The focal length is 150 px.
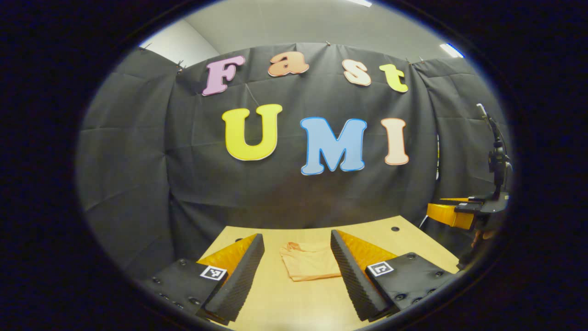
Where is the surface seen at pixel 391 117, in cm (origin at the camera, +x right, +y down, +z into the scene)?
(63.0, -36.9, 74.3)

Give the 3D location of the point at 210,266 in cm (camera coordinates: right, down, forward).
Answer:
(-5.8, 7.8, 6.8)

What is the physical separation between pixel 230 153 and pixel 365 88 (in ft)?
3.120

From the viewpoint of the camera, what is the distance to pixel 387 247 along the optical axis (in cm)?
51.4

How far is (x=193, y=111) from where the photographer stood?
0.781 meters

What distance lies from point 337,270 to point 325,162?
59.6 centimetres

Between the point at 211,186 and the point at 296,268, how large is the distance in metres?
0.677

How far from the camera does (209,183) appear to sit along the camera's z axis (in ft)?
2.525

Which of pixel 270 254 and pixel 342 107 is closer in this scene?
pixel 270 254

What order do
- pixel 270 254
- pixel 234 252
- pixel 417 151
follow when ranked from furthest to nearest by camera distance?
pixel 417 151, pixel 270 254, pixel 234 252

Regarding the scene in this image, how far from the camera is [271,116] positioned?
29.61 inches

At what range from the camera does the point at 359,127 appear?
2.460 feet

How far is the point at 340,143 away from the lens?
2.481ft

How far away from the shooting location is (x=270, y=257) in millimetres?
548

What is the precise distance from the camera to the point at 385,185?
0.778 metres

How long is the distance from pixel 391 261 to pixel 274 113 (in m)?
0.820

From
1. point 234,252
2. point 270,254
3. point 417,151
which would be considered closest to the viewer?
point 234,252

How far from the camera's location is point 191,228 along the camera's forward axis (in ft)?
2.611

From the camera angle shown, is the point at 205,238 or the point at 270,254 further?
the point at 205,238

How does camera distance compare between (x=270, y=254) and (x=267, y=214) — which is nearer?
(x=270, y=254)

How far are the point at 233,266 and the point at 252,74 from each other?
1.076 meters

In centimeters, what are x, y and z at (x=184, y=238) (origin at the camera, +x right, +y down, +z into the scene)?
(-87.3, 63.6, 80.3)

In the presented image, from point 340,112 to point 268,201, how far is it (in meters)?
0.700
